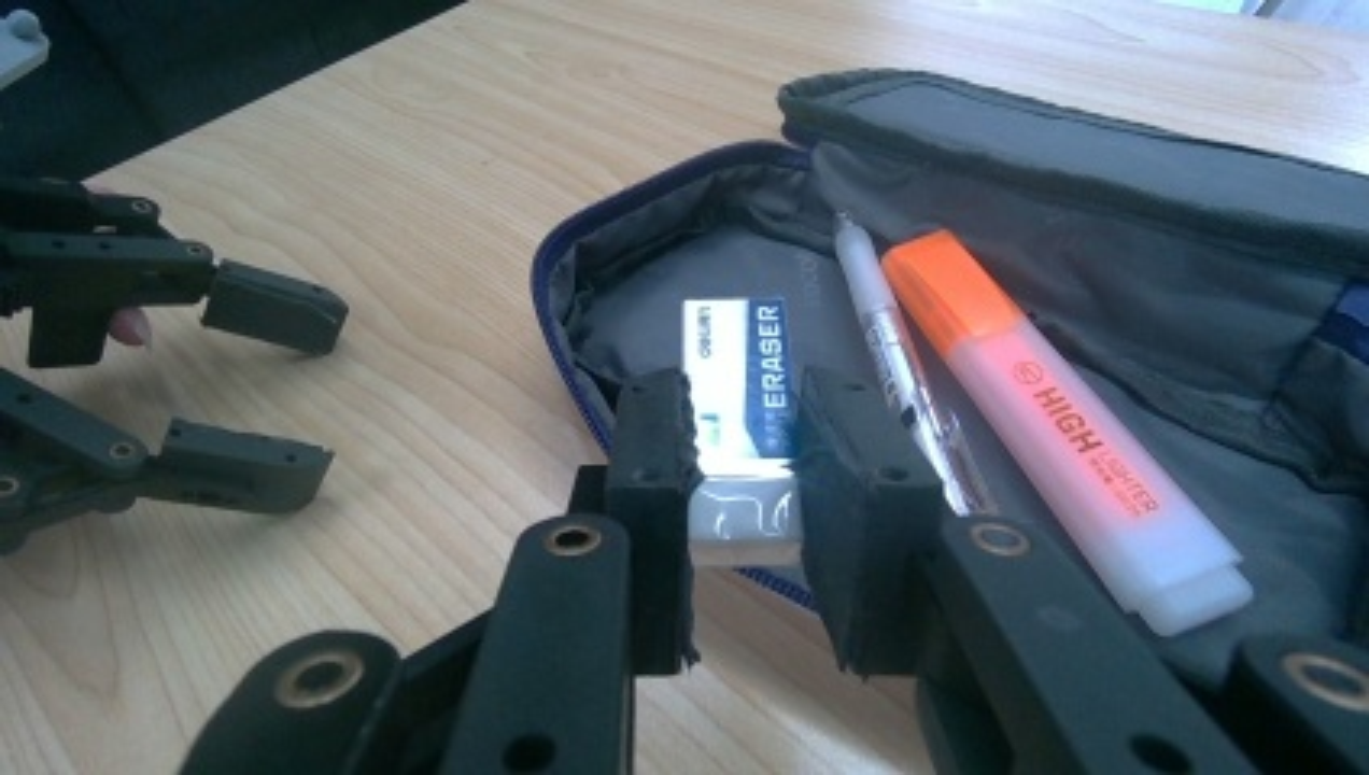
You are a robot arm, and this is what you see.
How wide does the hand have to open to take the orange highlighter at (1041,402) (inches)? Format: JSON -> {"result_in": 1.0}
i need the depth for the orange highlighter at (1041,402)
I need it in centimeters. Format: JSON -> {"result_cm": 17.2}
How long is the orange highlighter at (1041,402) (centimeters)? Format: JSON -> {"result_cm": 12.0}
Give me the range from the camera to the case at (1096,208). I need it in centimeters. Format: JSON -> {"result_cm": 19.6}
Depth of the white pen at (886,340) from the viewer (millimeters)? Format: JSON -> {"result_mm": 191}
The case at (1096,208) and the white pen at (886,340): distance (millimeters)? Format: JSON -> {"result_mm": 72}
